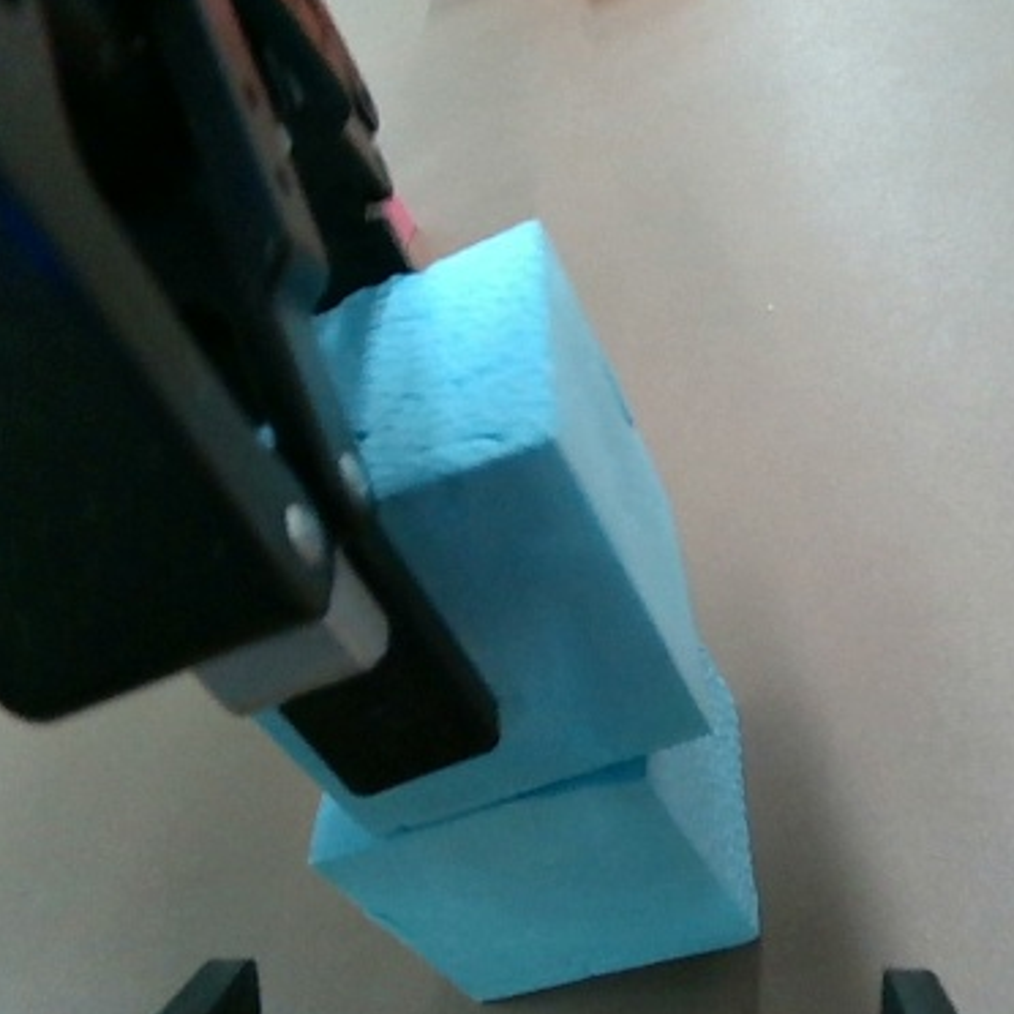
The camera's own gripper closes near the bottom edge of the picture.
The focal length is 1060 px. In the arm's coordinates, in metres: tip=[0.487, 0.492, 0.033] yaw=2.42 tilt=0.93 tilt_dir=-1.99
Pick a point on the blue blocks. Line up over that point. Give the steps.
Blue blocks: pixel (521, 685)
Spot straight below the gripper: (580, 990)
Error right in the image ≈ 0.011 m (as if seen from straight overhead; perspective puts the point's pixel left of the landing spot)
Error up in the image ≈ 0.026 m
Image right, in the arm's axes = (cos(yaw), sin(yaw)) = (cos(2.42), sin(2.42)) = (-0.751, 0.661)
Image up, in the arm's axes = (-sin(yaw), cos(yaw)) = (-0.661, -0.751)
Move = error right · image right + error up · image up = 0.011 · (-0.751, 0.661) + 0.026 · (-0.661, -0.751) = (-0.025, -0.012) m
New position = tip + move = (0.487, 0.492) + (-0.025, -0.012) = (0.462, 0.480) m
Distance to move = √((-0.025)² + (-0.012)²) = 0.028 m
Lined up already (within 0.02 m)? 0.028 ≥ 0.02, so no
